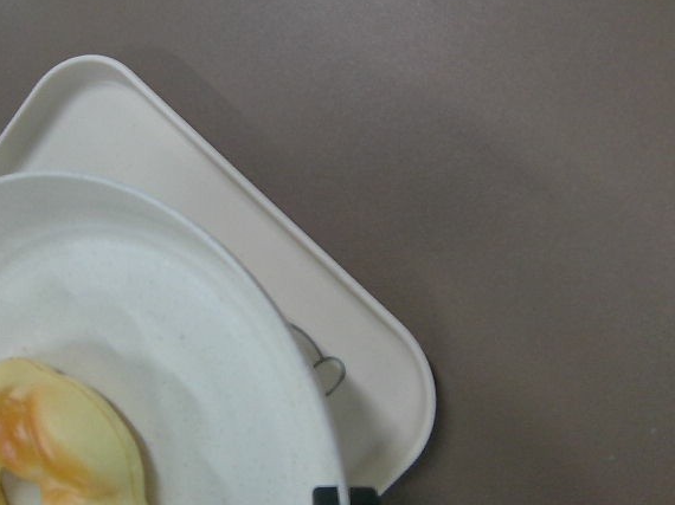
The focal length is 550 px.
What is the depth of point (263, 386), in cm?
17.4
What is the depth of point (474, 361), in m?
0.203
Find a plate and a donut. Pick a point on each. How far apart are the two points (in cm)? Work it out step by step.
Plate: pixel (96, 279), depth ~ 20.0 cm
Donut: pixel (23, 433), depth ~ 18.4 cm
Difference in the image plane ~ 5.3 cm
Depth difference = 20.0 - 18.4 = 1.6 cm
Straight-line distance = sqrt(difference in the image plane**2 + depth difference**2) = sqrt(5.3**2 + 1.6**2) = 5.5 cm
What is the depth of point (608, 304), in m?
0.189
